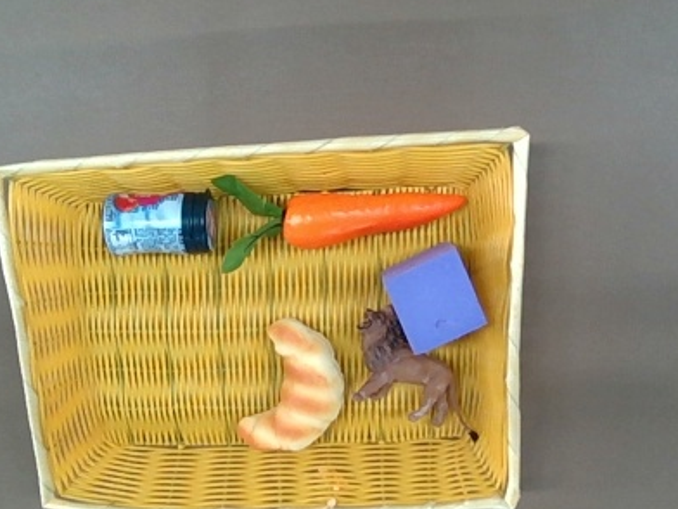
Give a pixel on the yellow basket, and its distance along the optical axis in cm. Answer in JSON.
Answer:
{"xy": [270, 502], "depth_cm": 52.9}

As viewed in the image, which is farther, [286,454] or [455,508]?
[286,454]

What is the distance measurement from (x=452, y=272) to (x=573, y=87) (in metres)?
0.18

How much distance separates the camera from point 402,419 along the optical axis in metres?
0.56

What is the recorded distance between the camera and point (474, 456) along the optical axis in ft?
1.78

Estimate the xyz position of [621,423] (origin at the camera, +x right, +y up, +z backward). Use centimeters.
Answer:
(24.2, -14.5, -56.1)

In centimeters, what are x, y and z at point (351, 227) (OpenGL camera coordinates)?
(1.0, 2.0, -51.9)

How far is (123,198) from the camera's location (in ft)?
1.68

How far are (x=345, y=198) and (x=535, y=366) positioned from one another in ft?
0.70

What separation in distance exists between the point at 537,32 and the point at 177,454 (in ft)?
1.50

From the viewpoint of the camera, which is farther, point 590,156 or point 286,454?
point 286,454

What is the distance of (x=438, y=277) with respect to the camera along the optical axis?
49.0cm

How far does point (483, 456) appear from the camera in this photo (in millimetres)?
536

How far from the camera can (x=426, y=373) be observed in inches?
20.88

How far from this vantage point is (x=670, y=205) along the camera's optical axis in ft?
1.76

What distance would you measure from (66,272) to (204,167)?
15.9cm

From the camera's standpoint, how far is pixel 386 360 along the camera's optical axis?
1.738 feet
